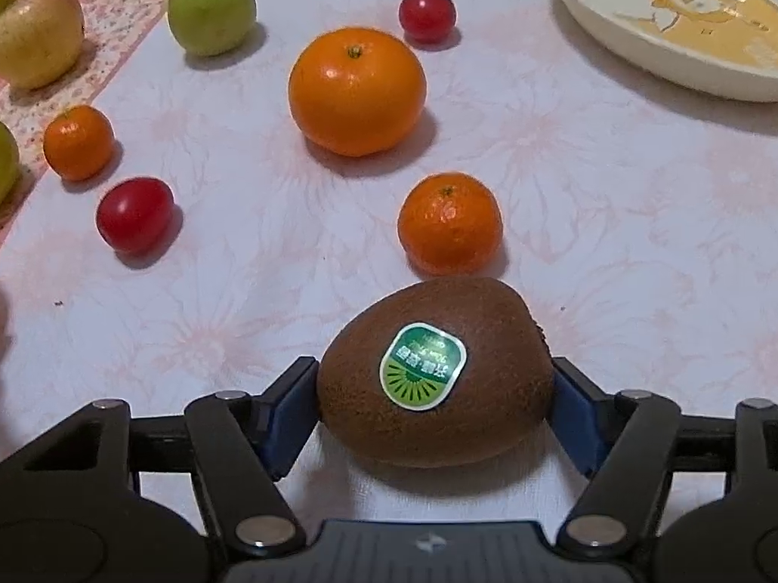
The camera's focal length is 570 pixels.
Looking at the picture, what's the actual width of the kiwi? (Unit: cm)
Edge to edge, the kiwi spans 5.5 centimeters.
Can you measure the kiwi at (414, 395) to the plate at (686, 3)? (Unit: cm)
The kiwi at (414, 395) and the plate at (686, 3) are 32.3 centimeters apart.
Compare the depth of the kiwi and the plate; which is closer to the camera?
Of the kiwi and the plate, the camera is closer to the kiwi.
